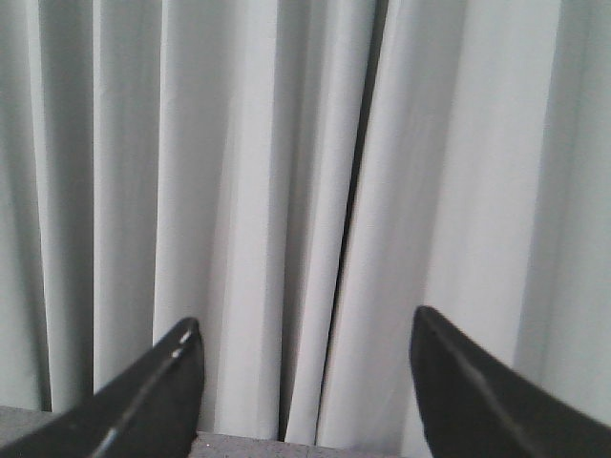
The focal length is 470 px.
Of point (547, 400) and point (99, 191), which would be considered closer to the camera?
point (547, 400)

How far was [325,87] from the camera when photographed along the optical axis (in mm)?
589

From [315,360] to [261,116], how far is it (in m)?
0.33

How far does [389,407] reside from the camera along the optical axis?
0.66 metres

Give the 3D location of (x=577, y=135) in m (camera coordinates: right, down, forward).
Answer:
(0.349, -0.104, 0.604)

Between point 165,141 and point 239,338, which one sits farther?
point 239,338

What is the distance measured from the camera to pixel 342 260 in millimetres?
616

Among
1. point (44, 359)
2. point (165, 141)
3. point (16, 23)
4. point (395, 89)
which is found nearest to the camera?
point (395, 89)

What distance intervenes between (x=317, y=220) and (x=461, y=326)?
0.24 m

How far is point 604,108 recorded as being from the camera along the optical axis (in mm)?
584

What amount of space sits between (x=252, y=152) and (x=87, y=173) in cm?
25.6

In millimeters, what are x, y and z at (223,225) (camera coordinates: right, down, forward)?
(-110, 11, 656)

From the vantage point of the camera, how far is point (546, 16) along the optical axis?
0.55m

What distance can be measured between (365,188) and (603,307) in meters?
0.35

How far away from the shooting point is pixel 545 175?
0.57 metres

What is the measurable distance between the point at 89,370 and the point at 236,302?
0.27m

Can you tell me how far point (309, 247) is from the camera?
61.3cm

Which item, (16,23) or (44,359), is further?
(44,359)

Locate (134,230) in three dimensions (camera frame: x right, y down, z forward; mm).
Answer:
(-239, 18, 671)

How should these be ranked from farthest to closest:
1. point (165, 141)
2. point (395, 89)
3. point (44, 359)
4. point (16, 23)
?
1. point (44, 359)
2. point (16, 23)
3. point (165, 141)
4. point (395, 89)

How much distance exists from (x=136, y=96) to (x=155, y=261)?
0.756ft

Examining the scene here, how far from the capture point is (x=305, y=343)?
62.5 centimetres

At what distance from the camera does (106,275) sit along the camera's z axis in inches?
26.07
